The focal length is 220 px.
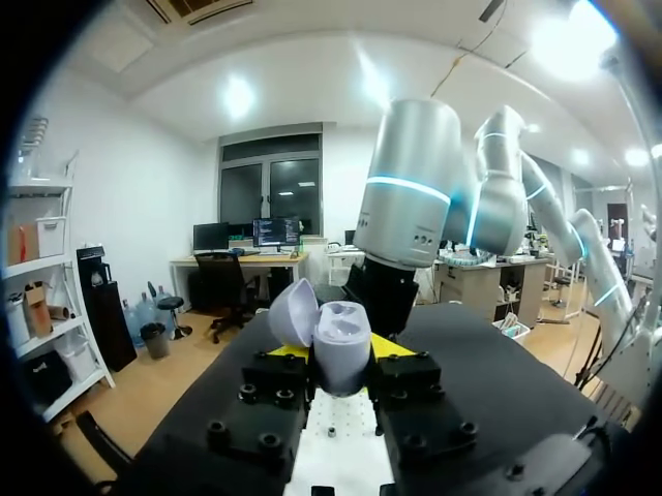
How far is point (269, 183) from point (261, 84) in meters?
1.504

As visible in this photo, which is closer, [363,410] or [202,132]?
[363,410]

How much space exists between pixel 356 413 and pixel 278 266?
1900 mm

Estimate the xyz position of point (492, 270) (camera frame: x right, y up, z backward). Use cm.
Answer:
(112.0, -12.9, -131.9)

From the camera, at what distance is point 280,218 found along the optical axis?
7.973 feet

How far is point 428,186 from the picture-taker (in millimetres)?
187

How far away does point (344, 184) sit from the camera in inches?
108.98

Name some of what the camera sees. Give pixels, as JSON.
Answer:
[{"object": "case", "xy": [339, 341]}]

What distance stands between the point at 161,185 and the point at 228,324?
1.858 metres

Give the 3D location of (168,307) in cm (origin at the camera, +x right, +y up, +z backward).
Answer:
(-168.5, -53.4, -158.2)

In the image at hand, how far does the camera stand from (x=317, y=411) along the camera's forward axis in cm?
25.1

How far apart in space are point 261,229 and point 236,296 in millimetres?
929

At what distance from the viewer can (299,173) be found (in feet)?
9.420

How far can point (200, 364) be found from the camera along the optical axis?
1321 mm

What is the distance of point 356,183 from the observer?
9.064 ft

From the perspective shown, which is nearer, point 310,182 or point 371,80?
point 371,80

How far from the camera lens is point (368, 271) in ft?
0.764

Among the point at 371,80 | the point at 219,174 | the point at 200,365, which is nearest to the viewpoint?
the point at 200,365
